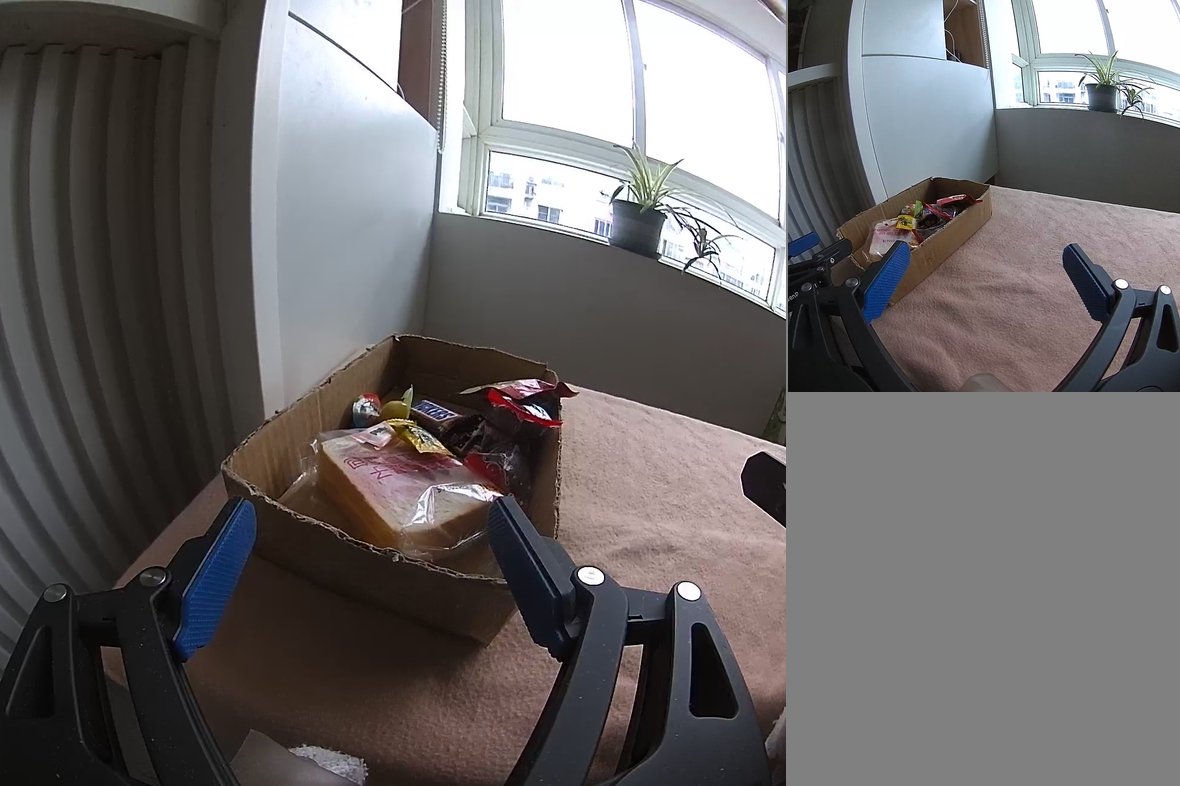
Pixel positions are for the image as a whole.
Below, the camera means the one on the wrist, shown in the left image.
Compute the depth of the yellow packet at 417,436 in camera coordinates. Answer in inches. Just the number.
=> 9.4
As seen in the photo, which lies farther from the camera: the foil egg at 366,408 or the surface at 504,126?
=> surface at 504,126
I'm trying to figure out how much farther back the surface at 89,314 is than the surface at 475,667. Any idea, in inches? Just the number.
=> 3.6
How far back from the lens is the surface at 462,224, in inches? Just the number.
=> 30.6
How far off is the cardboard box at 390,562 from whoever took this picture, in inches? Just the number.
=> 5.4
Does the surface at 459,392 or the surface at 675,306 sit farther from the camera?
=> surface at 675,306
